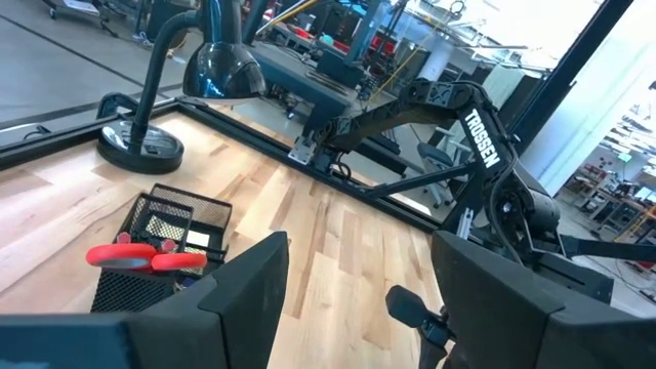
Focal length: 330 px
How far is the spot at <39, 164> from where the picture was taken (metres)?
0.421 metres

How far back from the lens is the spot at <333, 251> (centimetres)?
56.2 centimetres

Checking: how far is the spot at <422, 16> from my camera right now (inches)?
164.5 inches

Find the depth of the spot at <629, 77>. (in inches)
115.9 inches

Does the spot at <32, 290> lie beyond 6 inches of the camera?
yes

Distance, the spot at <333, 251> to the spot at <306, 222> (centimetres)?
7.3 centimetres

